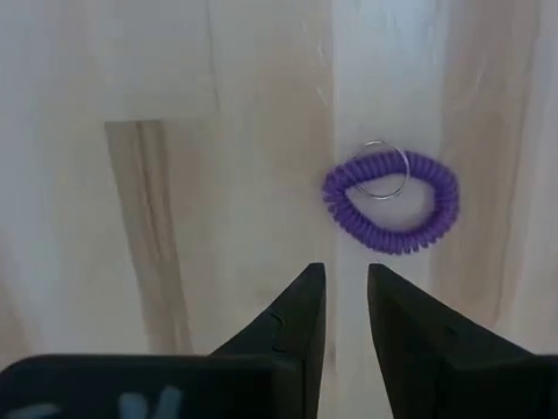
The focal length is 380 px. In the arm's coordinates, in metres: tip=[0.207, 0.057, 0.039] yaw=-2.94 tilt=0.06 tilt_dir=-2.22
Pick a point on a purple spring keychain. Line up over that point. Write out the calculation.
Purple spring keychain: at (367, 168)
Spot straight below the gripper: (333, 218)
Gap right in the picture ≈ 0.013 m
Gap up in the picture ≈ 0.021 m
Picture right, in the arm's axes = (cos(yaw), sin(yaw)) = (cos(-2.94), sin(-2.94)) = (-0.980, -0.200)
Picture up, in the arm's axes = (-sin(yaw), cos(yaw)) = (0.200, -0.980)
Move = gap right × picture right + gap up × picture up = 0.013 × (-0.980, -0.200) + 0.021 × (0.200, -0.980) = (-0.009, -0.023) m
Target = tip + move = (0.207, 0.057) + (-0.009, -0.023) = (0.198, 0.034) m
Length of the move = √((-0.009)² + (-0.023)²) = 0.025 m
Lined up before moving (within 0.02 m)? 0.025 ≥ 0.02, so no
